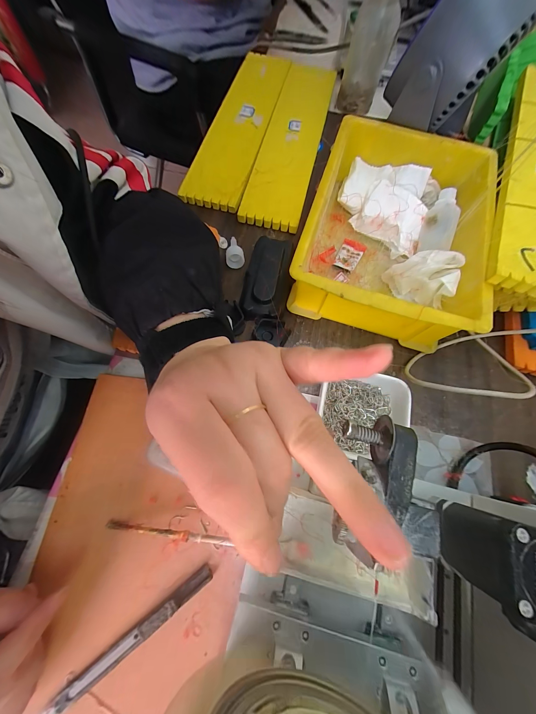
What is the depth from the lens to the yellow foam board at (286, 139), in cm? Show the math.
Edges: (308, 65), (265, 227)
Actual size across the view ≈ 25.4 cm
Apparent size = √((308 - 265)² + (227 - 65)²) = 168 px
Focal length ≈ 250 px
Depth = focal length × actual size / apparent size = 250 × 25.4 / 168 = 37.8 cm
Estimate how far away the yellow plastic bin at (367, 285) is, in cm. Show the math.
Edges: (400, 127), (401, 346)
Actual size across the view ≈ 24.9 cm
Apparent size = √((401 - 400)² + (346 - 127)²) = 219 px
Depth = focal length × actual size / apparent size = 250 × 24.9 / 219 = 28.4 cm
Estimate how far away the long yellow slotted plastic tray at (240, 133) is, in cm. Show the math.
Edges: (261, 55), (206, 207)
Actual size across the view ≈ 24.9 cm
Apparent size = √((261 - 206)² + (207 - 55)²) = 162 px
Depth = focal length × actual size / apparent size = 250 × 24.9 / 162 = 38.4 cm
